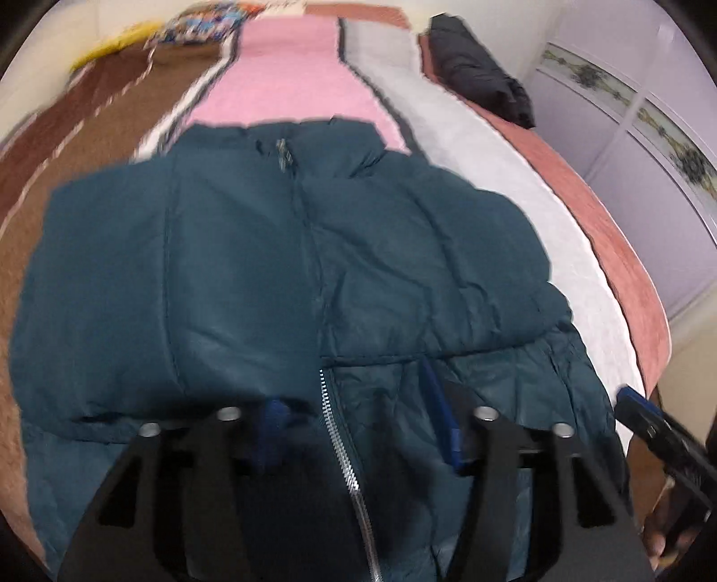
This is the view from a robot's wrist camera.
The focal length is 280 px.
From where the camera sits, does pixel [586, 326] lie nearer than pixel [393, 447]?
No.
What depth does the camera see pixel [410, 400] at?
Approx. 15.3 cm.
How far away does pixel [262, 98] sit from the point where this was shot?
Approx. 37.3 cm.
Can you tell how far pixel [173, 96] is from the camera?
Approx. 36.5 cm.
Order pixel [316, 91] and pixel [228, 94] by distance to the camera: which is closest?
Pixel [228, 94].
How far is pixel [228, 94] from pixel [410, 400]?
Approx. 55.5 cm.
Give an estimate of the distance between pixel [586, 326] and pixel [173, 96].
Approx. 81.8 cm.
